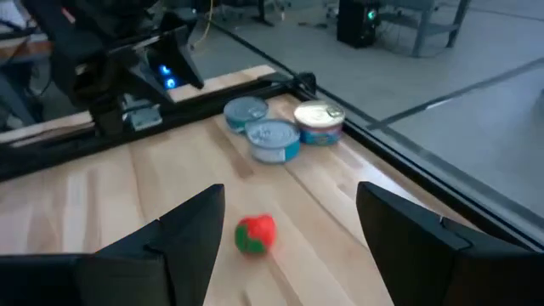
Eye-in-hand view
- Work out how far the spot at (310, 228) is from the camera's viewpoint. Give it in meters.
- 0.344 meters
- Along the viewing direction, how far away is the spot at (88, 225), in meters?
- 0.367 meters
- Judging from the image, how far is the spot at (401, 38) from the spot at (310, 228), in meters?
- 3.735 meters
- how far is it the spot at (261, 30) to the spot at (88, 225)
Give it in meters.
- 4.352 meters
